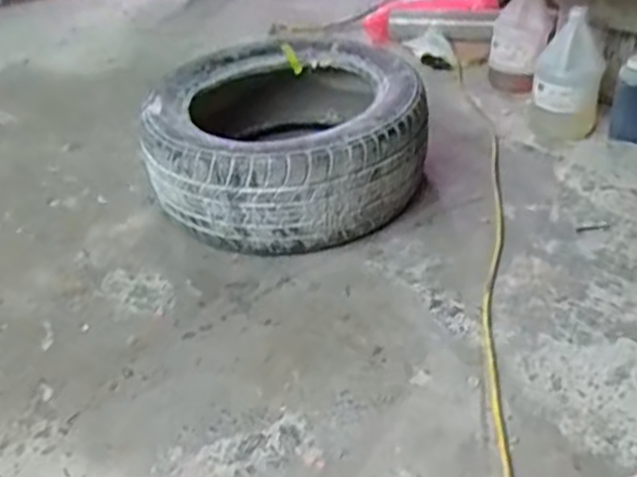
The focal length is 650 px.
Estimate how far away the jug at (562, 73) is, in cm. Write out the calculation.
Opposite edges: (580, 6), (557, 140)
Physical size: about 32.9 cm
Size in the image = sqrt((580 - 557)^2 + (140 - 6)^2) = 136 px
Depth = focal length * physical size / size in the image = 650 * 32.9 / 136 = 157.2 cm
